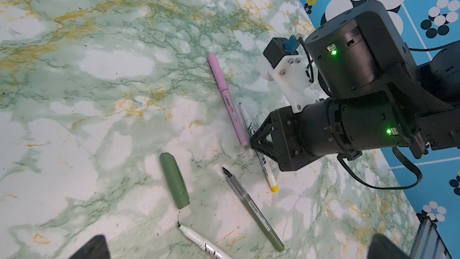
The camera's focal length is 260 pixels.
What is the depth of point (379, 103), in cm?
23.5
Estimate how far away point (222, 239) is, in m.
0.30
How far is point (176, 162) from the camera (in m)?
0.30
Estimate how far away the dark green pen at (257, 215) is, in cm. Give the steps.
True size ≈ 12.3 cm
Endpoints: (223, 167), (282, 250)
Size in pixels = √((282 − 223)² + (250 − 167)²) = 102 px
Distance from the camera = focal length × true size / size in pixels = 260 × 12.3 / 102 = 31.4 cm
